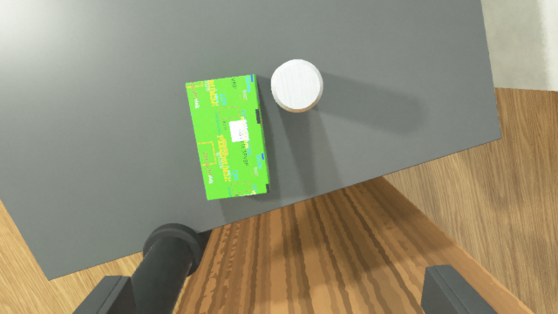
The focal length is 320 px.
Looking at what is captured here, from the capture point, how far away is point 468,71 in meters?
0.460

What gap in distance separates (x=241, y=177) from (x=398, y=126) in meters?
0.241

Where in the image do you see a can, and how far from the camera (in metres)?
(296, 85), 0.327 metres

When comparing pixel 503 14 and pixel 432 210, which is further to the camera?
pixel 432 210

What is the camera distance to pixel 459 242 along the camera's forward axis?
4.893 feet

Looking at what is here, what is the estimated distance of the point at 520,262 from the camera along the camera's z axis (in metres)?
1.527

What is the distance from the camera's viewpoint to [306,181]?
49.4 cm

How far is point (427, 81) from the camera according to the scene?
0.462 m

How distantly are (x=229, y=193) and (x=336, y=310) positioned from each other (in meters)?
0.456

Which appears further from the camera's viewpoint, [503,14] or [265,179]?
[503,14]

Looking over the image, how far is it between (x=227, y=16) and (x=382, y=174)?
1.047 ft

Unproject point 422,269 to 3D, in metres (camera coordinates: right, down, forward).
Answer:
(0.336, 0.263, 0.757)

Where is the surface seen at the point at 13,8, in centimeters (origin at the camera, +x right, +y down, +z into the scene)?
(-34.8, -19.5, 42.4)

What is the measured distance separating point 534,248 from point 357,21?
164.5 centimetres

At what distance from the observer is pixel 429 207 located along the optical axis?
1.444 m

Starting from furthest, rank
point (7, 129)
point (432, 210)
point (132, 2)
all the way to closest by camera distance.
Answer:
point (432, 210), point (7, 129), point (132, 2)

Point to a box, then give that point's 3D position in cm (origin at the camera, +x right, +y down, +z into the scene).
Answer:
(229,136), at (-6.3, -2.6, 41.2)

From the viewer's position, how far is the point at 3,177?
480 millimetres

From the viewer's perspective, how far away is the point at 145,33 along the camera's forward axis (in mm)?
436
